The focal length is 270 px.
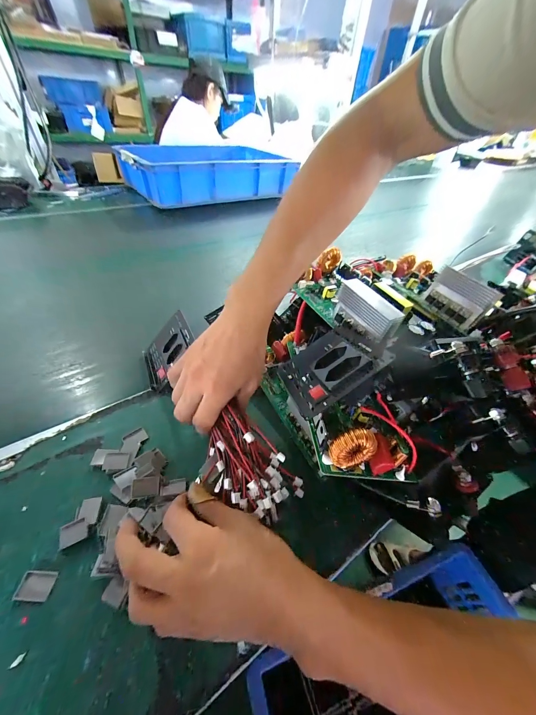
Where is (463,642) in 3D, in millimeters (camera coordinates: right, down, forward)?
(122, 178, 167)

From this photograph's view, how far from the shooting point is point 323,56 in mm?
1140

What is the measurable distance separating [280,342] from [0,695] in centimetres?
37.8

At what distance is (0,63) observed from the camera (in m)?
0.885

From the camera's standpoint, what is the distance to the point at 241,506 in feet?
0.798

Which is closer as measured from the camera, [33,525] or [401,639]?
[401,639]

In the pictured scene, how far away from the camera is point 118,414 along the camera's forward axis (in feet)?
1.091

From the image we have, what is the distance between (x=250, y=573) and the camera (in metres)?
0.186

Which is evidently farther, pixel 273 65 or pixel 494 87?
pixel 273 65

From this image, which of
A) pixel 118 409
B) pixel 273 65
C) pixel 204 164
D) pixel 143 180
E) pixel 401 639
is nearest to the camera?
pixel 401 639

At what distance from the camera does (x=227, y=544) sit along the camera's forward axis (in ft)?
0.653

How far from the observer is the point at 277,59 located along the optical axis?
55.78 inches

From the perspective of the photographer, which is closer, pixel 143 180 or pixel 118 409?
pixel 118 409

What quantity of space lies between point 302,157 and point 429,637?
229.5 centimetres

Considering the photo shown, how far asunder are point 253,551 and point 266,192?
115.3 centimetres

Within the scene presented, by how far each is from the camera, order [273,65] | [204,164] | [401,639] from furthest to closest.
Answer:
[273,65] > [204,164] > [401,639]

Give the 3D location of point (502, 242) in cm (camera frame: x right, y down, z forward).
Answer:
(187.7, -92.0, 214.0)

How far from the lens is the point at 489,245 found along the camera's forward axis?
2140mm

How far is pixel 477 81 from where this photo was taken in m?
0.200

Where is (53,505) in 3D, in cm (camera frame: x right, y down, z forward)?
(-20.9, 14.4, 26.0)

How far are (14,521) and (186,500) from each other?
0.539 ft

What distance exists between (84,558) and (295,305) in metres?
0.374

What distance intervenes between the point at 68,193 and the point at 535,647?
4.793 feet
